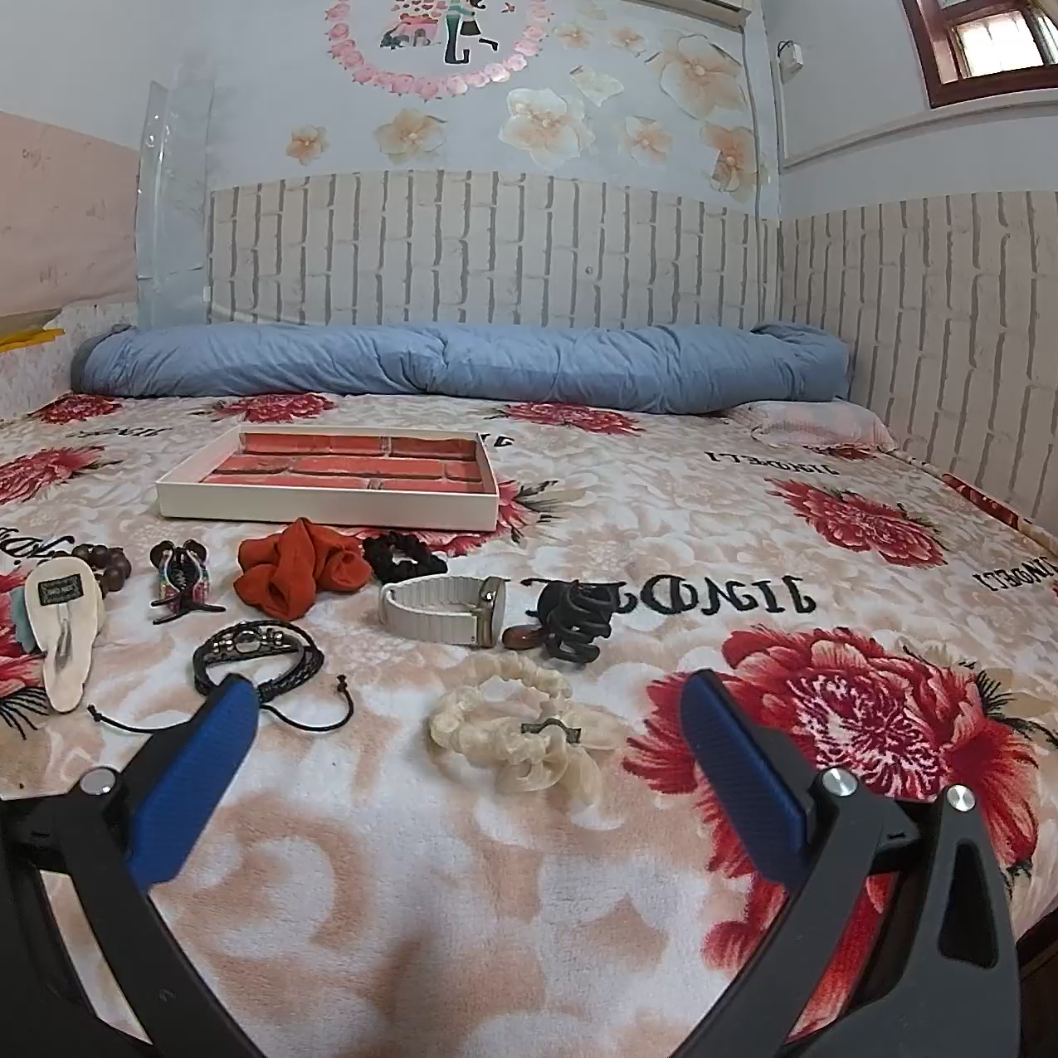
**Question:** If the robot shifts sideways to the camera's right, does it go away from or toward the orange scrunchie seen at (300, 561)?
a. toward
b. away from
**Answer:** b

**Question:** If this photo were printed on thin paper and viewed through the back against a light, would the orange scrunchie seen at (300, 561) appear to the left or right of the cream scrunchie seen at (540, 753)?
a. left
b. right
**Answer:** b

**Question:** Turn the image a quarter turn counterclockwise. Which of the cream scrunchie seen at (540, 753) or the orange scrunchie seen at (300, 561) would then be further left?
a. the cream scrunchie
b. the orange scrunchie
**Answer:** b

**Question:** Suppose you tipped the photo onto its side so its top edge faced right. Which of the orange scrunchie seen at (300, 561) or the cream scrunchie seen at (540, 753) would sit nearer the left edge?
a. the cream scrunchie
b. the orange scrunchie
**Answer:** a

